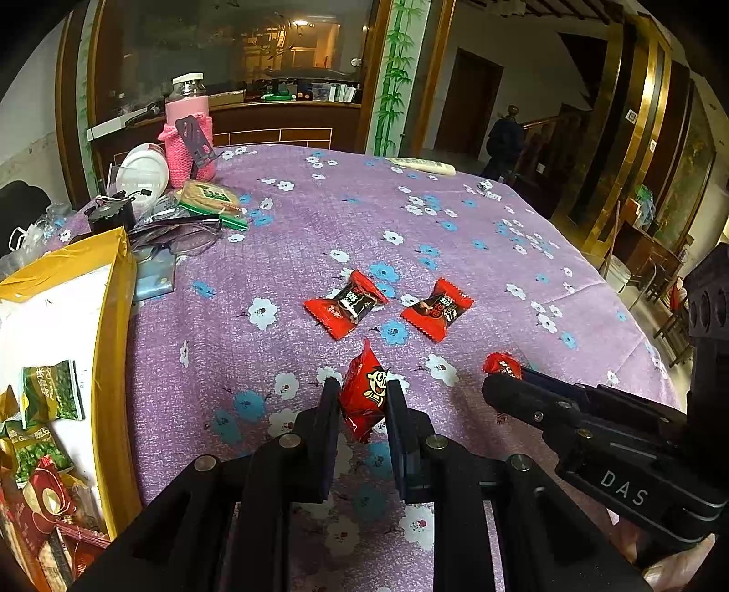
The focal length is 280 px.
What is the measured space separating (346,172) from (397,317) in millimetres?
315

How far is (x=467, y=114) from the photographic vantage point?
352.4 cm

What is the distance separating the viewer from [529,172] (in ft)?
8.274

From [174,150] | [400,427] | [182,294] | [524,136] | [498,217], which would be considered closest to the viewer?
[400,427]

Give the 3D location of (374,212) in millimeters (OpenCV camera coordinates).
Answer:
(18, -127, 335)

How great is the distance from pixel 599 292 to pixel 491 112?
5.002m

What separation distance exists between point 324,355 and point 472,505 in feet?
0.459

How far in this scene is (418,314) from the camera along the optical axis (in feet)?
0.703

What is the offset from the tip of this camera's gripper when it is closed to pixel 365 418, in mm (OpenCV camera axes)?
(2, 7, -26)

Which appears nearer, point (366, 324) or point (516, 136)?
point (366, 324)

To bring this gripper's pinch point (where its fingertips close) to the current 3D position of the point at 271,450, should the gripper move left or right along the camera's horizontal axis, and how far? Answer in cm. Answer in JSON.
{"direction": "left", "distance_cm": 2.6}

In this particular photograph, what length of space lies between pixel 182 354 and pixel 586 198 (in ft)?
7.749

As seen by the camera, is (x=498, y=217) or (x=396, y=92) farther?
(x=396, y=92)

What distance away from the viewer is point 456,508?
51 mm

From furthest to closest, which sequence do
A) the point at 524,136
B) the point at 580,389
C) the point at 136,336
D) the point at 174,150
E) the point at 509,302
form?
the point at 524,136 → the point at 174,150 → the point at 509,302 → the point at 136,336 → the point at 580,389

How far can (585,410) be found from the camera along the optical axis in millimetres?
107

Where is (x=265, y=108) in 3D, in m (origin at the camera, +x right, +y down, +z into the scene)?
(-0.349, -0.762, 0.785)

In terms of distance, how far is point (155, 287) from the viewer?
191 millimetres

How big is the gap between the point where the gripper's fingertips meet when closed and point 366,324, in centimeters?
8.2

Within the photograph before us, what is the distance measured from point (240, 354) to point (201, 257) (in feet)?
0.396

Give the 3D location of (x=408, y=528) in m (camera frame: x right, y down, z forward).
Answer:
(0.025, 0.111, 0.112)

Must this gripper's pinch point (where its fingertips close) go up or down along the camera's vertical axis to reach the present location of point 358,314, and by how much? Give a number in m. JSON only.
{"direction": "up", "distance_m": 0.034}

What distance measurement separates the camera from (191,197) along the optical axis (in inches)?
9.45

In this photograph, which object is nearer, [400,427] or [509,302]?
[400,427]

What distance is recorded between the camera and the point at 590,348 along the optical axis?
22.9cm

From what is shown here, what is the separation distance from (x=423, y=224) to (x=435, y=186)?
0.162m

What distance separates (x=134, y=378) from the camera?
141mm
